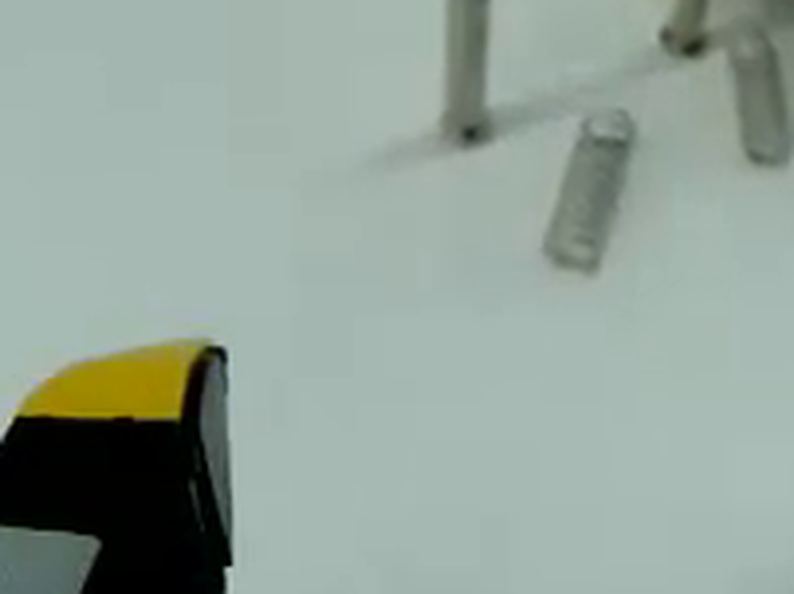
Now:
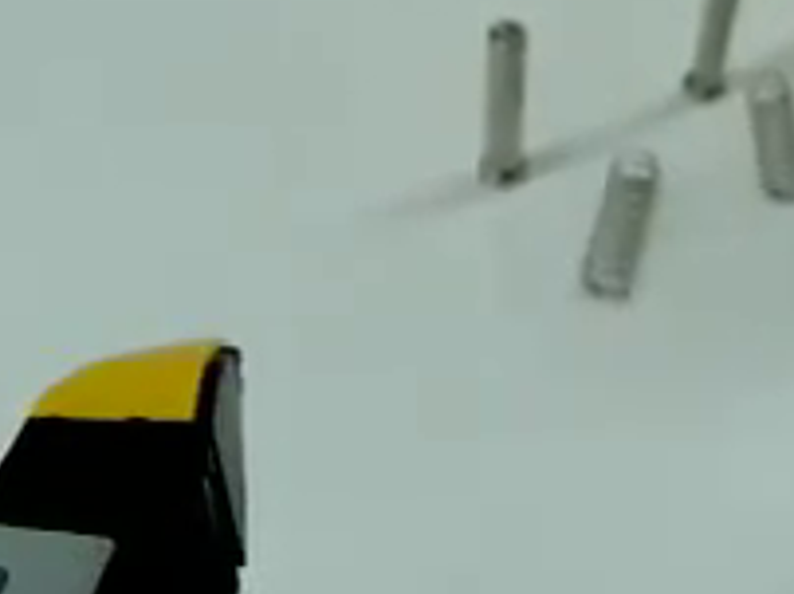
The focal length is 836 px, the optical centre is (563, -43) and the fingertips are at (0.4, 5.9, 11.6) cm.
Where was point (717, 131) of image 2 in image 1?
[696, 90]
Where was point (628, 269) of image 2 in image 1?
[597, 237]
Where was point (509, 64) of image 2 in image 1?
[471, 13]
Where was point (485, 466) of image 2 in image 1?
[442, 451]
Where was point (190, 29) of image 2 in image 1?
out of view
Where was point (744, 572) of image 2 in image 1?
[724, 568]
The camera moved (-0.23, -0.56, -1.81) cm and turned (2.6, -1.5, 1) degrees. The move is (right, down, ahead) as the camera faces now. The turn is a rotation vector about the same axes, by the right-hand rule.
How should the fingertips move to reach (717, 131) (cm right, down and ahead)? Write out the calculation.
In image 1: (696, 90)
Lens distortion: small
Without the rotation = (696, 90) rotated by (-2.6, 1.5, -1) degrees = (722, 127)
Parallax in x = 722 - 717 = 5 px, too small to triangulate
Estimated depth ≈ 29.6 cm
Right of the camera ≈ 5.6 cm
Down from the camera ≈ 6.4 cm
Offset = (right, down, depth) - fingertips = (5.6, 6.4, 29.6) - (0.4, 5.9, 11.6) = (5.2, 0.5, 18.0) cm
Between the fingers? no
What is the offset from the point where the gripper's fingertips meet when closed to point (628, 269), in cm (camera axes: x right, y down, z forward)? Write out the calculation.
In image 1: (597, 237)
Lens distortion: too large to triangulate
Estimated depth ≈ 23.6 cm
Right of the camera ≈ 1.9 cm
Down from the camera ≈ 9.3 cm
Offset = (right, down, depth) - fingertips = (1.9, 9.3, 23.6) - (0.4, 5.9, 11.6) = (1.5, 3.4, 12.0) cm
Between the fingers? no
